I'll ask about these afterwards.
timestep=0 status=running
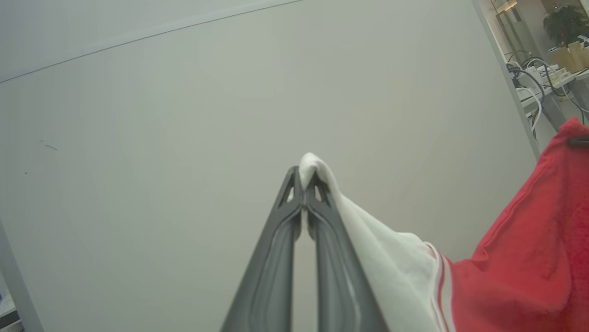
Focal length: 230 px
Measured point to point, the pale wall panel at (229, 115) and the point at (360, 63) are twenty-nine centimetres apart.
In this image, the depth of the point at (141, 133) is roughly forty-six centimetres.
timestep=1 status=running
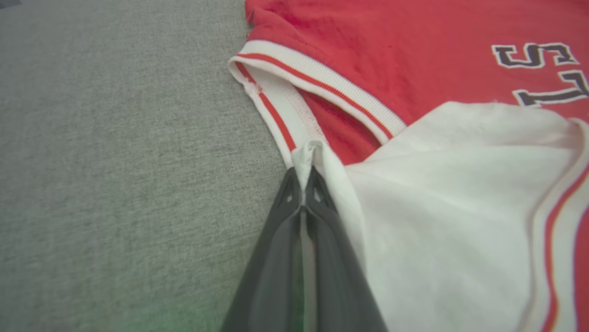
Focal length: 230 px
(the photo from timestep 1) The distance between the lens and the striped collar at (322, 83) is eleven centimetres.
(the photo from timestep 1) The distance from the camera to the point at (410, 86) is twelve centimetres.
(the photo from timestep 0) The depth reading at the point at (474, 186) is forty-eight centimetres.
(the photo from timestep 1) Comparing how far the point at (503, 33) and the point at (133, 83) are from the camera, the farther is the point at (503, 33).
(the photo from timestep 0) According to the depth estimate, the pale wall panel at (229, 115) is forty-six centimetres from the camera.
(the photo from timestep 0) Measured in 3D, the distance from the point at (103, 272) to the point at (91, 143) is twenty-seven centimetres.
